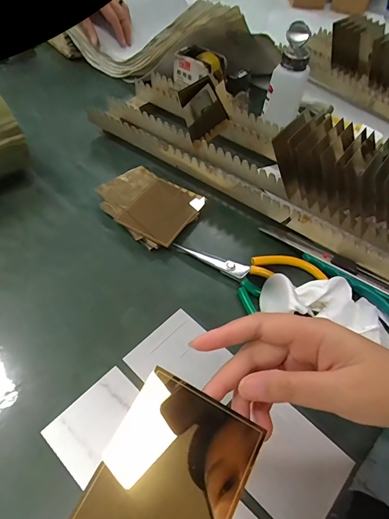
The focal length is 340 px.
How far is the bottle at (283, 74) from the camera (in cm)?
53.0
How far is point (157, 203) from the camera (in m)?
0.441
